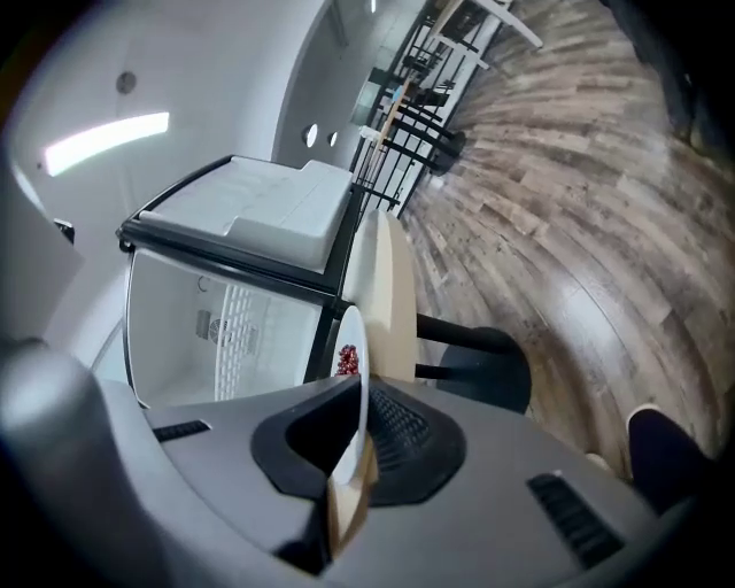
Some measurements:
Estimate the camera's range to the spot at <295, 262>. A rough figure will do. The spot at <295, 262> sits about 9 inches away.
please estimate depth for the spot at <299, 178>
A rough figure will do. 14 inches from the camera.
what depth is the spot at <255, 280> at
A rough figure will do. 9 inches, roughly.
